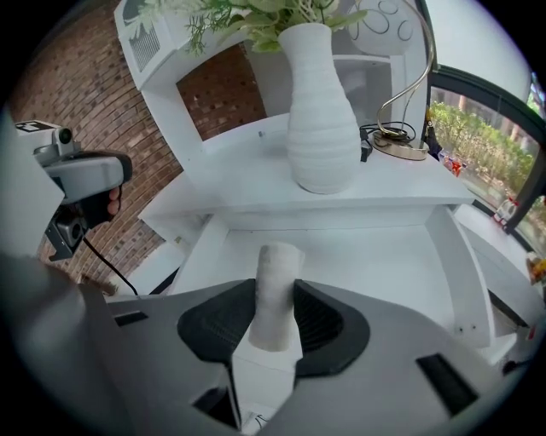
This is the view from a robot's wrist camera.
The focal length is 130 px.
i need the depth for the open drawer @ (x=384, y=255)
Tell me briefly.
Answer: Roughly 203 mm from the viewpoint.
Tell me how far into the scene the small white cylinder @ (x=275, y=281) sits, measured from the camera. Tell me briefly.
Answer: Around 104 mm.
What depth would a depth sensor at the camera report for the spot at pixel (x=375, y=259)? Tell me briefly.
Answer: Estimated at 205 mm.
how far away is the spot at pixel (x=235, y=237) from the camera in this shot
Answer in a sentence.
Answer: I'd say 343 mm.
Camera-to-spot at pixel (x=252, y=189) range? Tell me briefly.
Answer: Roughly 242 mm.
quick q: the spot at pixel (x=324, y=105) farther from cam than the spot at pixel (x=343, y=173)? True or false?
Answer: False.
